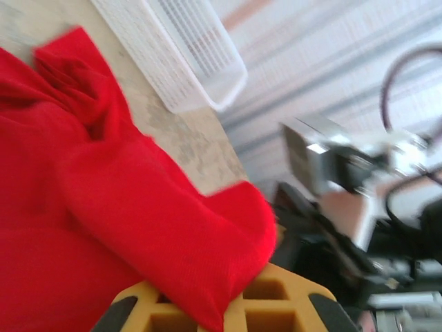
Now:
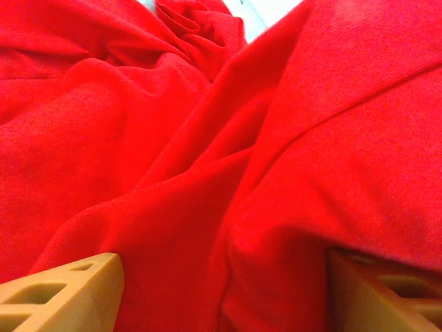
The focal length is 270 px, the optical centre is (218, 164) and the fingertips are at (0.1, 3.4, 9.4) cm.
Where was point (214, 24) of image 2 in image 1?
[90, 81]
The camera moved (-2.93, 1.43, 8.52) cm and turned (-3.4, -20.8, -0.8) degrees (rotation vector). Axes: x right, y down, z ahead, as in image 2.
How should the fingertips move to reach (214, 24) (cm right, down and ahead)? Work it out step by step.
In image 1: (90, 81)
Lens distortion: small
Corrected for the turn = (90, 81) rotated by (3.4, 20.8, 0.8) degrees = (196, 71)
Parallax in y = 71 - 24 = 47 px
Pixels from centre = 71 - 164 = -93 px
Depth = (focal length * move down - pixels from centre * move ahead) / parallax = (270 * 1.43 - (-93) * 8.52) / 47 = (386.1 - (-792.36)) / 47 = 1178.46 / 47 = 25.1 cm
Right of the camera = (x - centre x) * depth / focal length = (214 - 218) * 25.1 / 270 = -0.4 cm
Down from the camera = (y - centre y) * depth / focal length = (24 - 164) * 25.1 / 270 = -13.0 cm
Offset = (right, down, depth) - fingertips = (-0.4, -13.0, 25.1) - (0.1, 3.4, 9.4) = (-0.5, -16.4, 15.7) cm
Is that point where the fingertips would close? no
